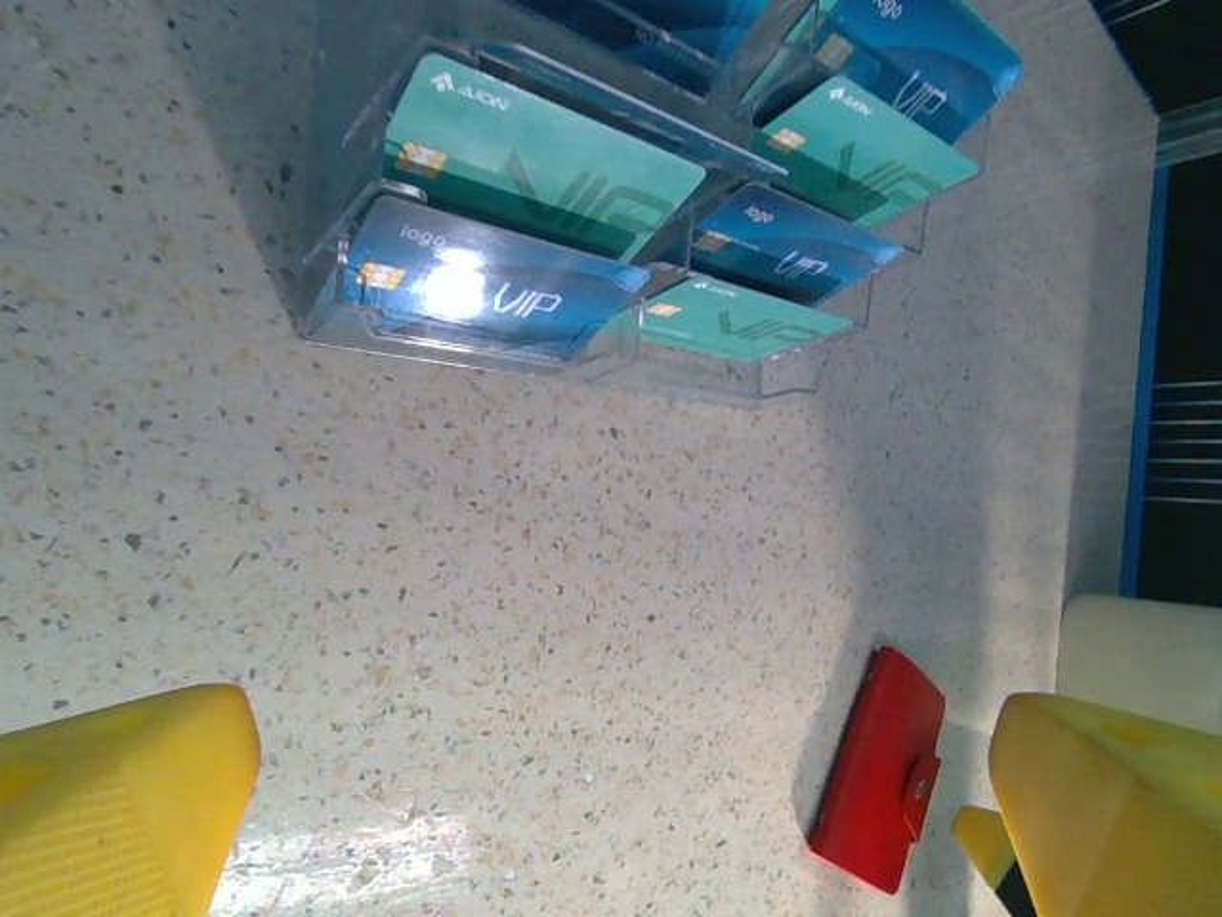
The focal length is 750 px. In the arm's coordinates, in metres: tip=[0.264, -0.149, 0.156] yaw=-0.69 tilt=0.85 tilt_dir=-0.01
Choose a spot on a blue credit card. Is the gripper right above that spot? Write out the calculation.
Blue credit card: pixel (447, 277)
Spot straight below the gripper: (271, 590)
Error right in the image ~ 0.033 m
Error up in the image ~ 0.084 m
Image right, in the arm's axes = (cos(yaw), sin(yaw)) = (cos(-0.69), sin(-0.69)) = (0.771, -0.637)
Image up, in the arm's axes = (-sin(yaw), cos(yaw)) = (0.637, 0.771)
Move = error right * image right + error up * image up = 0.033 * (0.771, -0.637) + 0.084 * (0.637, 0.771) = (0.079, 0.044) m
New position = tip + move = (0.264, -0.149) + (0.079, 0.044) = (0.343, -0.105) m
Distance to move = sqrt(0.079**2 + 0.044**2) = 0.090 m
Lined up (within 0.02 m)? 0.090 >= 0.02, so no
